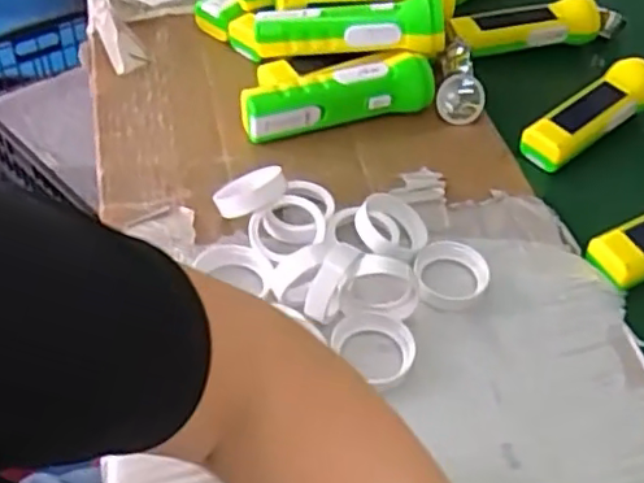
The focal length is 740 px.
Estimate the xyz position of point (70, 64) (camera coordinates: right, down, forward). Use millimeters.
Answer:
(-425, -303, 1322)

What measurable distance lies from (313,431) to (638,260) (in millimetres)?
305

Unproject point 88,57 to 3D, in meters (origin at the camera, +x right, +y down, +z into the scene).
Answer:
(-0.191, -0.152, 0.638)

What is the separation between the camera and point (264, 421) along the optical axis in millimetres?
317

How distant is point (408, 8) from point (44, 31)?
0.843 meters

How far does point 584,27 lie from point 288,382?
0.524 metres

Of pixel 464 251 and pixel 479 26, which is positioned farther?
pixel 479 26

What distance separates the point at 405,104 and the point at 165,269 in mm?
363

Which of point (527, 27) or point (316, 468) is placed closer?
point (316, 468)

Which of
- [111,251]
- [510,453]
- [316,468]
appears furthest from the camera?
[510,453]

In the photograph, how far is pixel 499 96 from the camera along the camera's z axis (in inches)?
28.36

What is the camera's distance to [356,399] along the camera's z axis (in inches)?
12.62

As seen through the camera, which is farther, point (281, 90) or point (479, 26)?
point (479, 26)

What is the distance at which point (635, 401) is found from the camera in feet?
1.491

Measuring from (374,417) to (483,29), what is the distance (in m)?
0.472

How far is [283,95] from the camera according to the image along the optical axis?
571mm

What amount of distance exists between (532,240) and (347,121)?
7.07 inches

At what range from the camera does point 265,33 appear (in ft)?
1.961

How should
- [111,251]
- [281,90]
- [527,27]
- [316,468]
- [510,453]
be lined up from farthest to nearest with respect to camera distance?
1. [527,27]
2. [281,90]
3. [510,453]
4. [316,468]
5. [111,251]

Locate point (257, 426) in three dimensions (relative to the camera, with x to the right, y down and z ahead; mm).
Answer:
(-26, 77, 318)

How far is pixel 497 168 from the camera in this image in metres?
0.596

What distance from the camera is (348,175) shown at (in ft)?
1.945

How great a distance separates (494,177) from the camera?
1.920 ft
